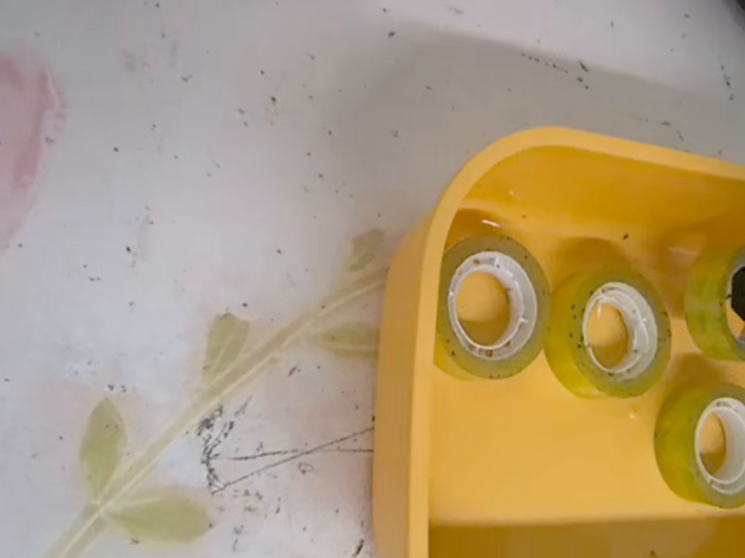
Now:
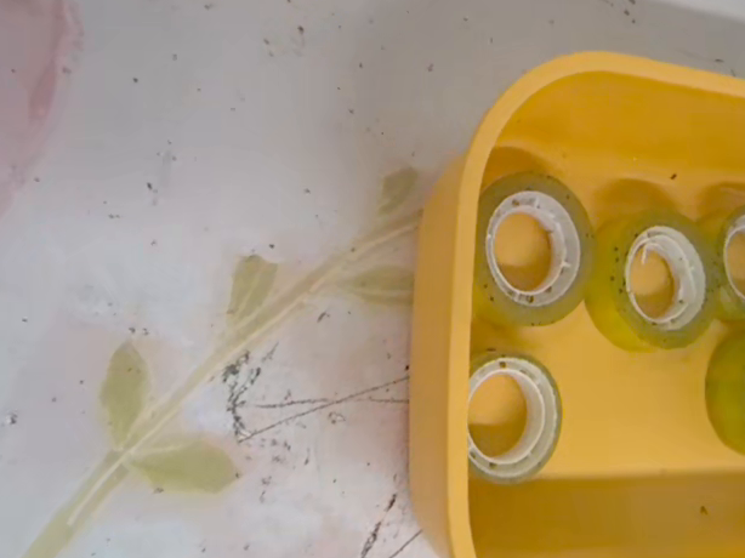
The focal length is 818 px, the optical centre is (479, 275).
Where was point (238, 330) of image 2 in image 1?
[212, 385]
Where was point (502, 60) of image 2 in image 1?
[464, 125]
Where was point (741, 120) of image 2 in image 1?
[685, 185]
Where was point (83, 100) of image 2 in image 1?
[65, 169]
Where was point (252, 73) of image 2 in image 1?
[227, 141]
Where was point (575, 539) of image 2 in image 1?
out of view
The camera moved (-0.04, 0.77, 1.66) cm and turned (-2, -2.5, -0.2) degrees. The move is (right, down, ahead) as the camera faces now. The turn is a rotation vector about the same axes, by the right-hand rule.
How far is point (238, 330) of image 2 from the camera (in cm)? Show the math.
Match in image 1: (212, 385)
Lens distortion: small, but non-square pixels can throw off triangulation
Depth by eye ≈ 24.6 cm
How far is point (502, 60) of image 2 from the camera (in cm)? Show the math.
Match in image 1: (464, 125)
Lens distortion: small, but non-square pixels can throw off triangulation
Depth by eye ≈ 29.0 cm
